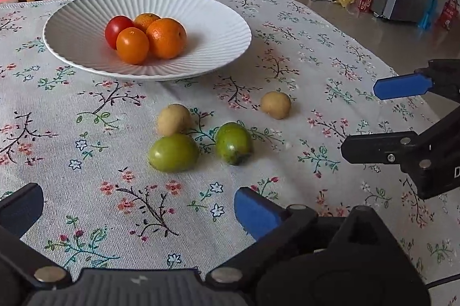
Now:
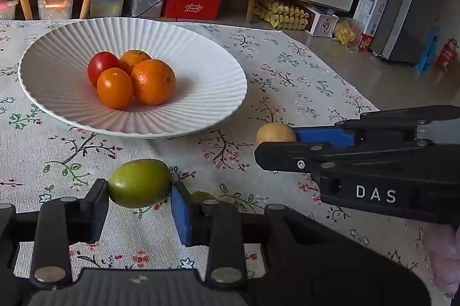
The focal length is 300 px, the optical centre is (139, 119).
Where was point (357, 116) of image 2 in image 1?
[360, 64]
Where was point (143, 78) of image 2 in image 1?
[158, 34]
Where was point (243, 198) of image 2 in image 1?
[259, 131]
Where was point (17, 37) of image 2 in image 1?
[33, 15]
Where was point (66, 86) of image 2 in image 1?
[87, 48]
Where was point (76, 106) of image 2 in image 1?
[100, 63]
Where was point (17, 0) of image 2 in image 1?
out of view
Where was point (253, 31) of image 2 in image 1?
out of view
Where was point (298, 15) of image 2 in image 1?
out of view
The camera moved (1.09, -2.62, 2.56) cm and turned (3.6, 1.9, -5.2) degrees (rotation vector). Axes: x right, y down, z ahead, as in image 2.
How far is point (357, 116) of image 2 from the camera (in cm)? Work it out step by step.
In image 1: (360, 64)
Lens distortion: too large to triangulate
Depth by eye ~ 33.4 cm
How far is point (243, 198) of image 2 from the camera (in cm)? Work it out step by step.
In image 1: (259, 131)
Lens distortion: too large to triangulate
Depth by eye ~ 21.3 cm
